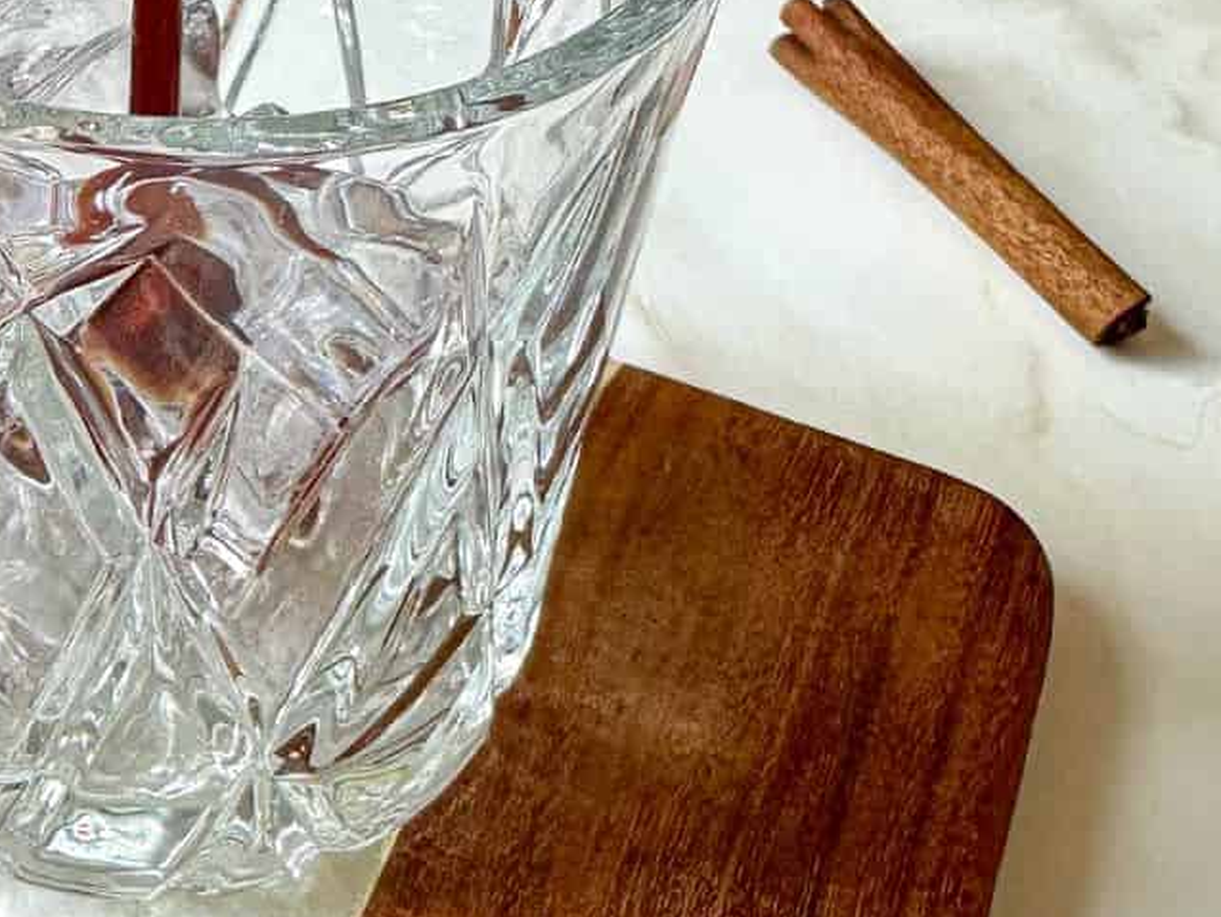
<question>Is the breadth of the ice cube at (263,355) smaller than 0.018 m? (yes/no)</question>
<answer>no</answer>
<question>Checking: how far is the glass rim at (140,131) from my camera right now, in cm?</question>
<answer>30.2 cm</answer>
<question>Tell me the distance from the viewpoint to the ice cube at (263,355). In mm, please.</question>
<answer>333 mm</answer>
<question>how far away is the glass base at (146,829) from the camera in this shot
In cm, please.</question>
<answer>36.0 cm</answer>
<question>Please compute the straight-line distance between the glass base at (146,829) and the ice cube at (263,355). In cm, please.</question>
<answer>5.1 cm</answer>
